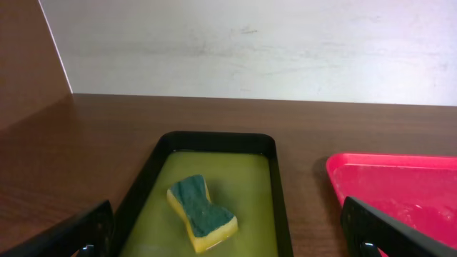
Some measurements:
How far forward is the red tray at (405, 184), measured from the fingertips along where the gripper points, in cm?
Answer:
19.6
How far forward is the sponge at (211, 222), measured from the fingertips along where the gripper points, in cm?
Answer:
11.0
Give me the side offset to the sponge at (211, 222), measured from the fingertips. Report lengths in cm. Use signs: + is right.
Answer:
-1.8
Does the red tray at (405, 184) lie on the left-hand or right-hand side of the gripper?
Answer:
right
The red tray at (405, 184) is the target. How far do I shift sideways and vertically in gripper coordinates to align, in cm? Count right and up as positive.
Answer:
25.9, -14.8
